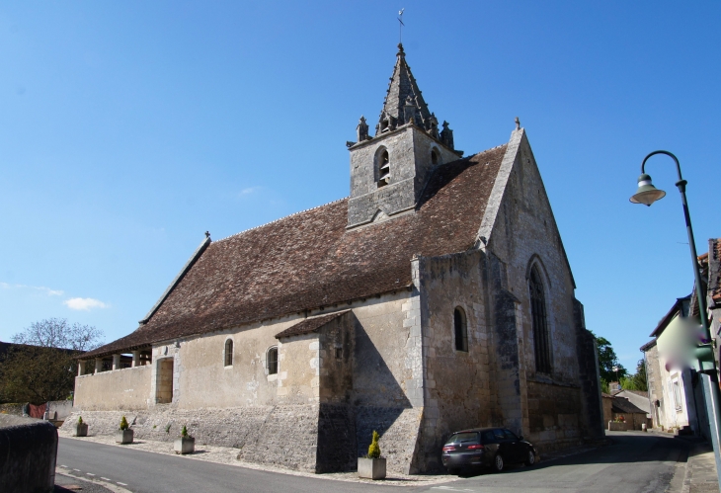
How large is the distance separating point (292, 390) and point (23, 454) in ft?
29.8

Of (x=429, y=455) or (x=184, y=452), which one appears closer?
(x=429, y=455)

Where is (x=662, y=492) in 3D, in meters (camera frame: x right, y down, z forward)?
(5.50, 4.48, 11.01)

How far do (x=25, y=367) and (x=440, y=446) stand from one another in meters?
38.2

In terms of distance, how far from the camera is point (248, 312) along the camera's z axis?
2178 cm

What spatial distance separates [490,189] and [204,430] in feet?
43.5

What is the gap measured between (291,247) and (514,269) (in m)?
9.66

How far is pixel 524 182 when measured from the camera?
74.6 ft

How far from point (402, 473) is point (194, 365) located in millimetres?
10970

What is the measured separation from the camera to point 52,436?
10.9 m

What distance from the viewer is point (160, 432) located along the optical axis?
76.5 ft

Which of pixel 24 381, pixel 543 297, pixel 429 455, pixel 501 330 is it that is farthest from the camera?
pixel 24 381

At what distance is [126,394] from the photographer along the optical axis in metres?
26.2

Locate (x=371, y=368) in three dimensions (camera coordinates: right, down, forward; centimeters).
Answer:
(34, 361, 1792)

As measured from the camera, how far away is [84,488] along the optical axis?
12.1m

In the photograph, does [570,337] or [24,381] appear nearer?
[570,337]

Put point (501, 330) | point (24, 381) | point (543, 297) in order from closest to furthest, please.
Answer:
1. point (501, 330)
2. point (543, 297)
3. point (24, 381)

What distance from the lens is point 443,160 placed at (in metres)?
26.3

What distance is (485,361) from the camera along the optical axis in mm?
18594

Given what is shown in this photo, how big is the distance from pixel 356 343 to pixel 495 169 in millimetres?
8647

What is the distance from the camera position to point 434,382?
16.8 meters

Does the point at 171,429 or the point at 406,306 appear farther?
the point at 171,429

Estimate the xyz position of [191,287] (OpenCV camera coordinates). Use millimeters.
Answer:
(-8135, 1992, 29000)
